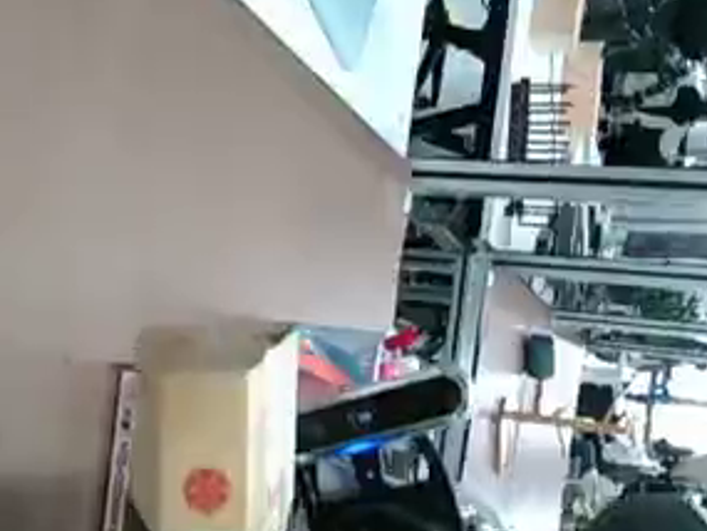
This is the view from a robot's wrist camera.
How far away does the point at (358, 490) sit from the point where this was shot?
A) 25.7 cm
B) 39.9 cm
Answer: B)
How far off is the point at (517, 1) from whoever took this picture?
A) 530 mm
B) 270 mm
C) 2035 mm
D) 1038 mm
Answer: C)
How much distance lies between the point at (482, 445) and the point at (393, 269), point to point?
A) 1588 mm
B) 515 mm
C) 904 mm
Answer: C)
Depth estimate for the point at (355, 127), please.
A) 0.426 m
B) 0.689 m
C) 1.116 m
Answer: C)
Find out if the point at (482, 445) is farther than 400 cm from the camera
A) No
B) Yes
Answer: A)
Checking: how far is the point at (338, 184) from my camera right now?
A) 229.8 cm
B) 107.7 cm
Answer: B)
